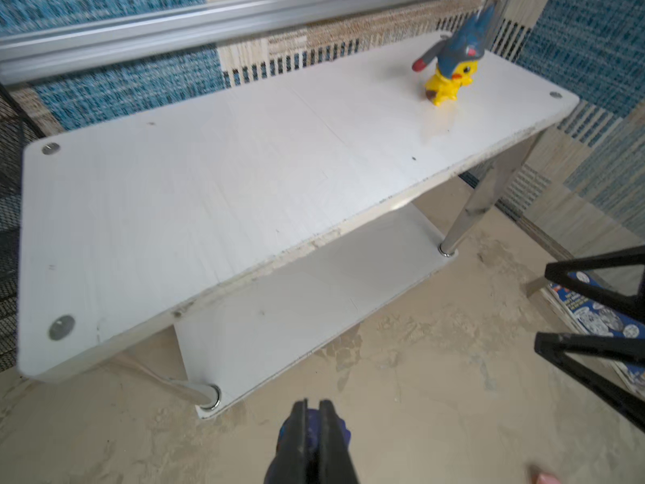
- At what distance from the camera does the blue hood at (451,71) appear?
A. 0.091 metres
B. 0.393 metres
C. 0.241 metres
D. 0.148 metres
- C
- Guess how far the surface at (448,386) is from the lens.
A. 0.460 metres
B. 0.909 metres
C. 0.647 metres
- A
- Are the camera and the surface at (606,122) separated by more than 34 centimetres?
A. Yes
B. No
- A
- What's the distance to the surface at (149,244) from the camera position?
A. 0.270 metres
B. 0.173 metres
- B
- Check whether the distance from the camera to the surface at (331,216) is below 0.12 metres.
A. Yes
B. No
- B
